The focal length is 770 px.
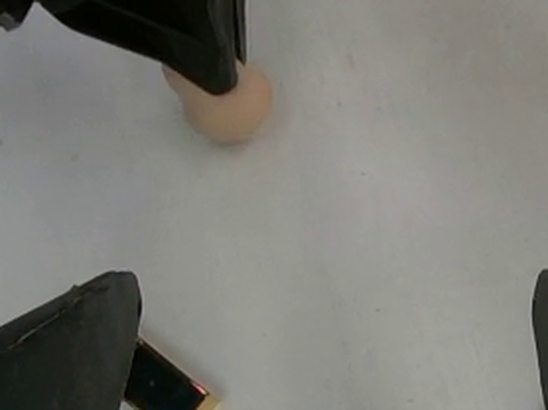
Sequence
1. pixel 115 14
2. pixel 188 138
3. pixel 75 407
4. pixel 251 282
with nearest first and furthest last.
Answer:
1. pixel 75 407
2. pixel 115 14
3. pixel 251 282
4. pixel 188 138

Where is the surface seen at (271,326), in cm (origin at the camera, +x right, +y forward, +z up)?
(-0.1, 33.6, -5.2)

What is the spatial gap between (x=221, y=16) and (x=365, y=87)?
11.8 centimetres

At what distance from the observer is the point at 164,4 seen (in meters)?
0.267

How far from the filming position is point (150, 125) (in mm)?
380

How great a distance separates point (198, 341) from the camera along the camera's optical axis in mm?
337

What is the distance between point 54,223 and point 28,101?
0.221ft

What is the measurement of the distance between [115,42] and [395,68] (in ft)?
0.489

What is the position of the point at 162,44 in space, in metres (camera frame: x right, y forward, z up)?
(-0.040, 0.288, 0.059)

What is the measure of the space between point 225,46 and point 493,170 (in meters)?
0.142

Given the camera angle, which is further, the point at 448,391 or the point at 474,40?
the point at 474,40

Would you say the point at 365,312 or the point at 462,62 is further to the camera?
the point at 462,62

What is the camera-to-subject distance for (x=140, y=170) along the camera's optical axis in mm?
371

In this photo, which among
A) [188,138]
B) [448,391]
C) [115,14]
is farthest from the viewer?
[188,138]

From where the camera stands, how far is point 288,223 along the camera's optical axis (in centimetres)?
35.3

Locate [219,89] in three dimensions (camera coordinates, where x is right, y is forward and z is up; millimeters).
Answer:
(-21, 313, 46)

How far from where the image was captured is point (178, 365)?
33.4 centimetres

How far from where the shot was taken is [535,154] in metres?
0.353

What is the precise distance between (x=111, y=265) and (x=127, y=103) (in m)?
0.082

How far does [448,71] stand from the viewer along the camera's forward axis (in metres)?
0.374

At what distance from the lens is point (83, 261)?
35.7cm

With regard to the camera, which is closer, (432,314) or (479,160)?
(432,314)

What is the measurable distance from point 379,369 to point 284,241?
0.233 ft
